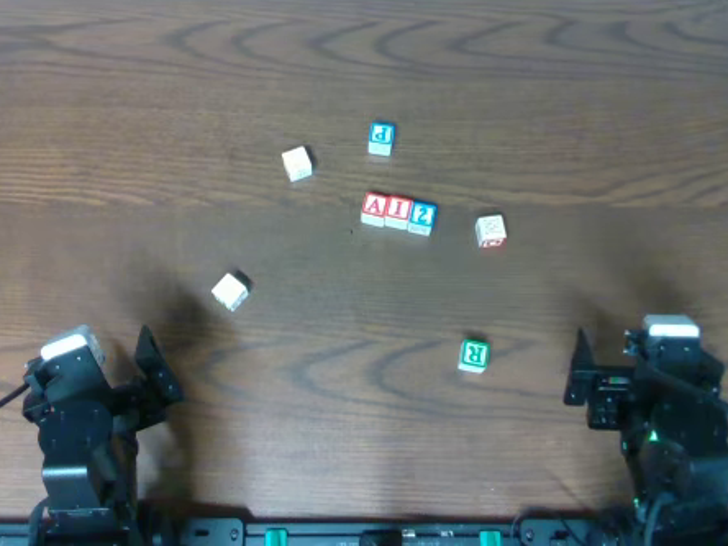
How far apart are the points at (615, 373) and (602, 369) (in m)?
0.012
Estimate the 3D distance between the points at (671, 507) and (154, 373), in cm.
47.6
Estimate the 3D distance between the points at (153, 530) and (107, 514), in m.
0.104
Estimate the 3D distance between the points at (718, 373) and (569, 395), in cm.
13.9
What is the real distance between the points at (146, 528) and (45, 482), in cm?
14.4
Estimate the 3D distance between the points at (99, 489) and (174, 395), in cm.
16.4
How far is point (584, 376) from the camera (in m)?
0.717
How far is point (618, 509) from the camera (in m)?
0.709
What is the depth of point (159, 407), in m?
0.732
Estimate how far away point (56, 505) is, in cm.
59.4
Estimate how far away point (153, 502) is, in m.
0.708
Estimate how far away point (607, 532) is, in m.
0.701
